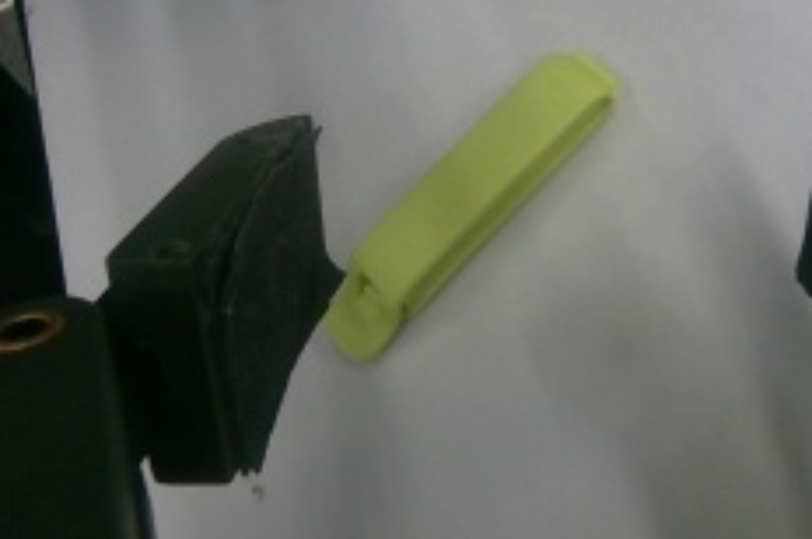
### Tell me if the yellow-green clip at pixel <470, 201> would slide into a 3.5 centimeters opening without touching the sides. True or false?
True.

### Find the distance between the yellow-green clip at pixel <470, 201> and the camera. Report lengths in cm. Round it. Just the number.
13

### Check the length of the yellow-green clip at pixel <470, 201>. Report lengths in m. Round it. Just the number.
0.07

